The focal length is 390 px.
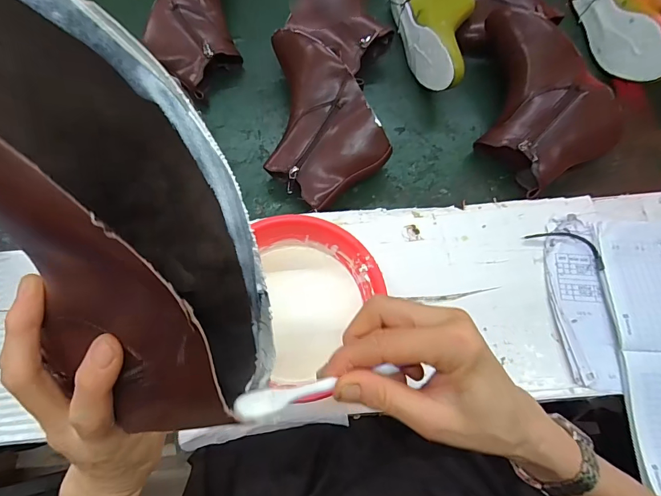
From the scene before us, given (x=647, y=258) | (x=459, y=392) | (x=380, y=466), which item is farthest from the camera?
(x=647, y=258)

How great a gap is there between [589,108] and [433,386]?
48.9 cm

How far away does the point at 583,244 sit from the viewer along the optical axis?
0.518 m

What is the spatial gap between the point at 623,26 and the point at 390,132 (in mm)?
373

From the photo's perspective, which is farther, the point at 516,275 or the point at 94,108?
the point at 516,275

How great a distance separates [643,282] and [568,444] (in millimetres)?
322

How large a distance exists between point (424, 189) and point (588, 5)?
438 millimetres

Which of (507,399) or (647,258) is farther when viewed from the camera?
(647,258)

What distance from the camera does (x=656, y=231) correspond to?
0.532 meters

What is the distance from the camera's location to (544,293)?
19.69 inches

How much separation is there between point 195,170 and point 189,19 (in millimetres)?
569

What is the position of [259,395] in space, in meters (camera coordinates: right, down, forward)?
(-0.040, 0.082, 0.214)

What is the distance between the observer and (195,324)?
0.151 metres

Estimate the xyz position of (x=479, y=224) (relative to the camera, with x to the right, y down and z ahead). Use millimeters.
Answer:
(187, -30, 527)

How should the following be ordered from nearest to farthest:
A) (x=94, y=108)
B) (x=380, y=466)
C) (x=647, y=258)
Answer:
(x=94, y=108) < (x=380, y=466) < (x=647, y=258)

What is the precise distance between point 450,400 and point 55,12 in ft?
0.893

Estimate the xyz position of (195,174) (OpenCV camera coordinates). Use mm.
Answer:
(-65, -35, 181)

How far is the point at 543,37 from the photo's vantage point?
22.89 inches

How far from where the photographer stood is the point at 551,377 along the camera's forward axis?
47.1cm

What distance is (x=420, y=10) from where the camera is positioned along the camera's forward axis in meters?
0.626

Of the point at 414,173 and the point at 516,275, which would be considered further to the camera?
the point at 414,173

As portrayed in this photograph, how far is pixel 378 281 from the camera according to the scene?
42.7 cm

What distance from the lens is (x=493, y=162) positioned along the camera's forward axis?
0.593 m
